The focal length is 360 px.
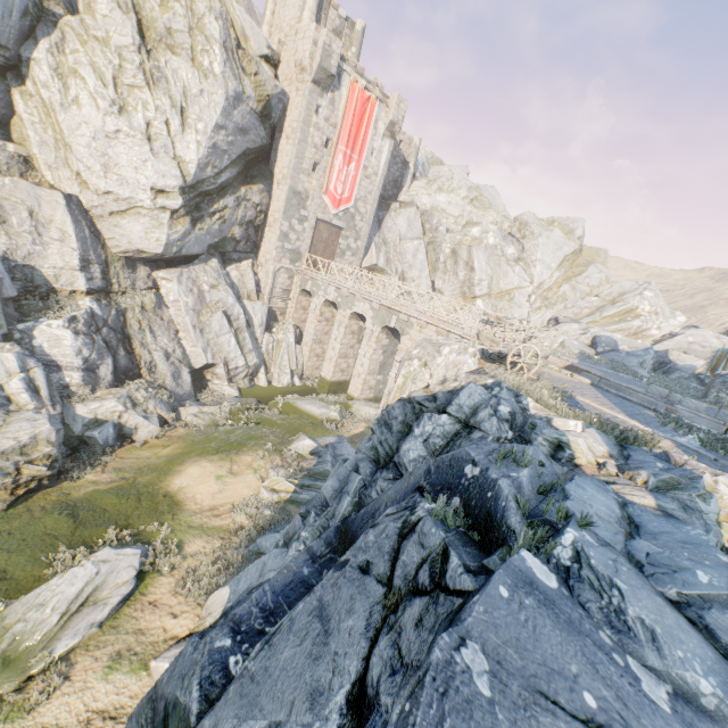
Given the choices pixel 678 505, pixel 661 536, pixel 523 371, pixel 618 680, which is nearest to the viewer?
pixel 618 680

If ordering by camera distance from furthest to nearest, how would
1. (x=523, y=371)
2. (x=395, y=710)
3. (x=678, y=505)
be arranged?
(x=523, y=371)
(x=678, y=505)
(x=395, y=710)

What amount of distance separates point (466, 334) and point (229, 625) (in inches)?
662

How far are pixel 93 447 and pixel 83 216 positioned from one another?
39.8 feet

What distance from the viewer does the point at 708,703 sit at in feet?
7.63

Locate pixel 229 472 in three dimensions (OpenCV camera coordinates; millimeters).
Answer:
(-5474, 4411, 14781)

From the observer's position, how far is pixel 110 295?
19.4 meters

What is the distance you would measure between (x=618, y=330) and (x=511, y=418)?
3039cm

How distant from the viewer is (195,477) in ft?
47.3

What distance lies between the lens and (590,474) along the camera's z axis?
598 centimetres

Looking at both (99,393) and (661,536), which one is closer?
(661,536)

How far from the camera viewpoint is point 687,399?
15500 millimetres

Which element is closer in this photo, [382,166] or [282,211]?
[282,211]

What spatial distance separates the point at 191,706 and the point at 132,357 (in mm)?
18693

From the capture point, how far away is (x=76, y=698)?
294 inches

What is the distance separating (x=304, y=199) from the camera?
1057 inches

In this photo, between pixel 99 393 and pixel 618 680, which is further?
pixel 99 393

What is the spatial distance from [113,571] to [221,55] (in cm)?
2542

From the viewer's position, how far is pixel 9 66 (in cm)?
1727

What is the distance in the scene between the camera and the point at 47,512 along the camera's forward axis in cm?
1197

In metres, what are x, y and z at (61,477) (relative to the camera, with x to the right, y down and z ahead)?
(-11.36, 4.26, 13.69)

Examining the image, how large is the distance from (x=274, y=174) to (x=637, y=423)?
2667cm

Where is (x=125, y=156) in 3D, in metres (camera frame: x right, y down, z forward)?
(-12.49, -10.88, 19.08)
